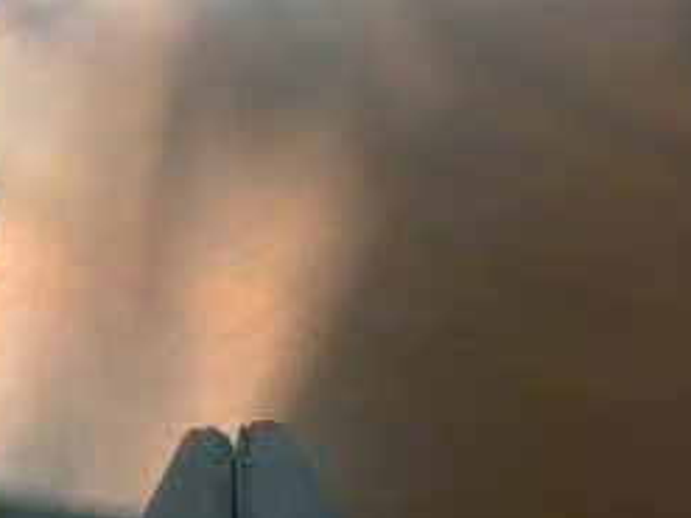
How far back from the lens is the point at (281, 225)?
(1) 20.5 centimetres
(2) 32.5 centimetres
-> (2) 32.5 centimetres
Is the distance from the camera to the point at (490, 51) smaller than the distance from the camera to the point at (208, 161)?
(1) No
(2) Yes
-> (2) Yes
Which is nearest the camera out of the point at (586, 65) and the point at (43, 43)?
(1) the point at (43, 43)
(2) the point at (586, 65)
-> (2) the point at (586, 65)
Quick one: depth of the point at (451, 152)?
(1) 14.0 centimetres
(2) 3.9 centimetres
(3) 7.4 centimetres
(4) 26.4 centimetres
-> (4) 26.4 centimetres
Estimate depth: the point at (499, 71).
(1) 49.6 centimetres
(2) 25.6 centimetres
-> (2) 25.6 centimetres
